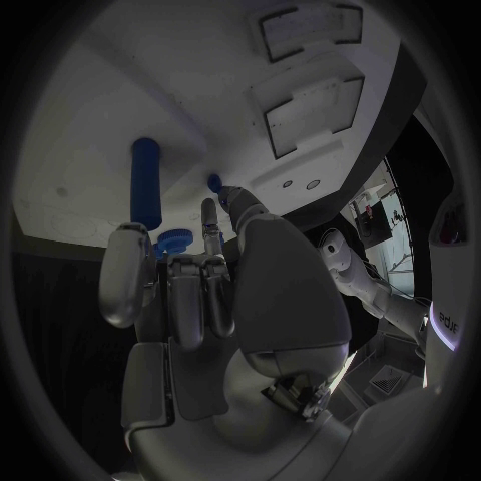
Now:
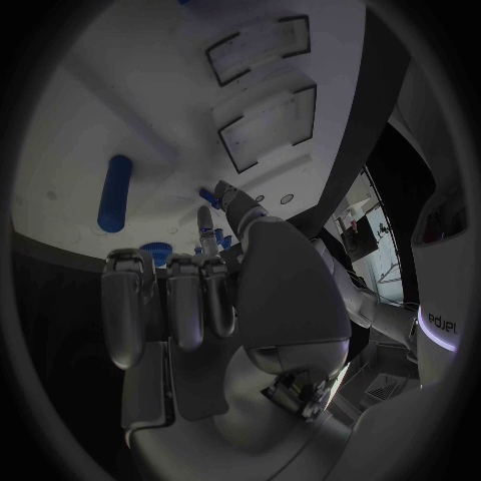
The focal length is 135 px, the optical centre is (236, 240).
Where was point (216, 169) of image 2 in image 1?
[250, 155]
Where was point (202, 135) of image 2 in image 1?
[238, 116]
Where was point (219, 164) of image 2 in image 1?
[254, 150]
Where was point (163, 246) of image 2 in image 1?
[184, 232]
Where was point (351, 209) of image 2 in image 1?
[366, 194]
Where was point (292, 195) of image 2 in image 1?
[318, 181]
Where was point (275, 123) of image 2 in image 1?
[313, 108]
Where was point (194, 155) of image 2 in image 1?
[227, 138]
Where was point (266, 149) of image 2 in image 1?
[304, 136]
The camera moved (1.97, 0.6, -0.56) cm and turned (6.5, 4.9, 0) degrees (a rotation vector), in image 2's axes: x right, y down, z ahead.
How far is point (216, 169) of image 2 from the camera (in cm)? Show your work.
Match in image 1: (250, 155)
Lens distortion: too large to triangulate
Depth: about 11.9 cm
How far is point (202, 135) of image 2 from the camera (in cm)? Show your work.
Match in image 1: (238, 116)
Lens distortion: too large to triangulate
Depth: about 8.7 cm
